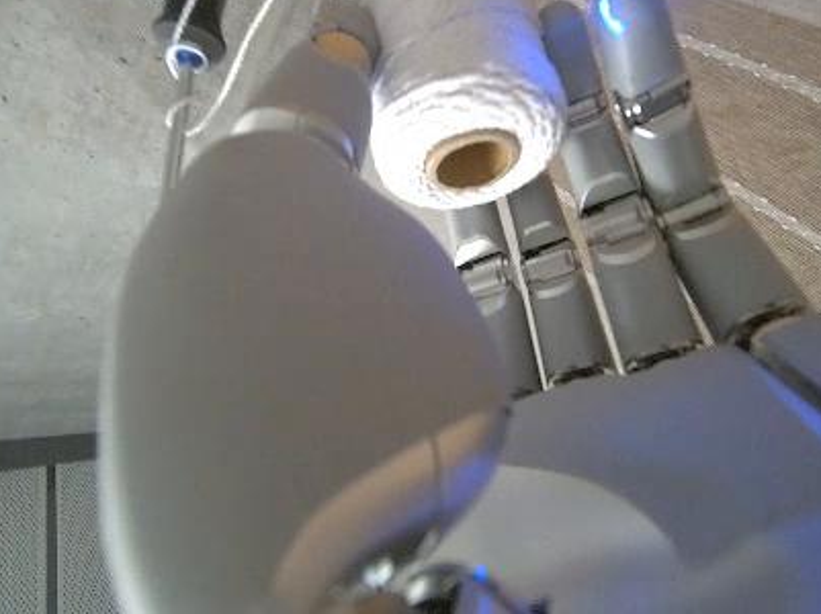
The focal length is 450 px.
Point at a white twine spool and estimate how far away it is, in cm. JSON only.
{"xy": [451, 52], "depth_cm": 10.4}
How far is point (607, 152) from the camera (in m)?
0.117
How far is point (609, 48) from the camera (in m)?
0.110
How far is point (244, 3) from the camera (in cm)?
84.2
